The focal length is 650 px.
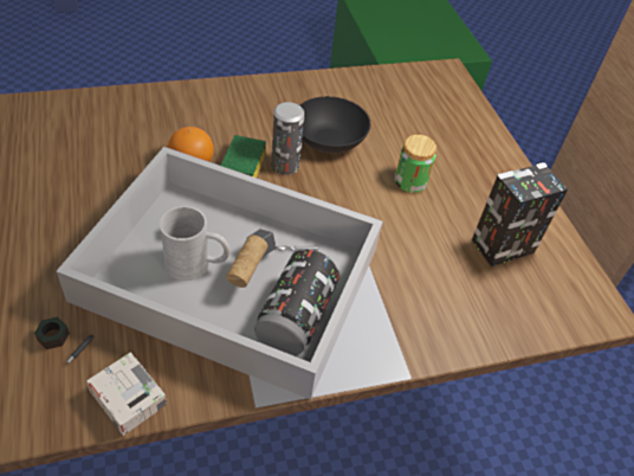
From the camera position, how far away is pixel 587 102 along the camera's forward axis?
209.7 centimetres

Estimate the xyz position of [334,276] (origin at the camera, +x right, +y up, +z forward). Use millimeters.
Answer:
(26, -58, 987)

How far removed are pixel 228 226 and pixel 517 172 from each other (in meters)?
0.485

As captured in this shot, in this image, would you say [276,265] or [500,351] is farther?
[276,265]

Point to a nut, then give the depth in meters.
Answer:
[49,327], 0.951 meters

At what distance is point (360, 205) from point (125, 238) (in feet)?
1.350

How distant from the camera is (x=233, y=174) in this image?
109.7cm

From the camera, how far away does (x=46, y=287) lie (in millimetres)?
1007

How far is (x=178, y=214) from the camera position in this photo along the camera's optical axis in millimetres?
1011

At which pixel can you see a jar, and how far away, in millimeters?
[415, 163], 1154 millimeters

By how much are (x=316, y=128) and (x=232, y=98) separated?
0.637ft

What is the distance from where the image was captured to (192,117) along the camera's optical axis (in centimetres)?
130.0

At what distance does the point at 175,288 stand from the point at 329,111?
50.5 cm

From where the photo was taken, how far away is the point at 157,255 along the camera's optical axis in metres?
1.062

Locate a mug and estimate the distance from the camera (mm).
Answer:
(188, 251), 982 mm

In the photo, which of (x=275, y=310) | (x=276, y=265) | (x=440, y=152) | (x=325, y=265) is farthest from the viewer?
(x=440, y=152)

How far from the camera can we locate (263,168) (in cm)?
122.1

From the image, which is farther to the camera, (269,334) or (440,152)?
(440,152)

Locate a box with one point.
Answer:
[127, 393]

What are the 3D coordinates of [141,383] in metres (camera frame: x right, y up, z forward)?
(-0.237, -0.195, 0.884)

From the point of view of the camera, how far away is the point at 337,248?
3.629 ft
